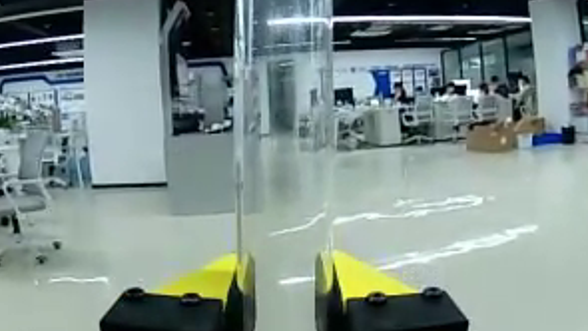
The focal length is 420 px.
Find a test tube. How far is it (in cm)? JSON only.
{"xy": [286, 126], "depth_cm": 9.9}
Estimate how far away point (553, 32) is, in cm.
547.5
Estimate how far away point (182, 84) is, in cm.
556.1
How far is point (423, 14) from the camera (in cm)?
552.0
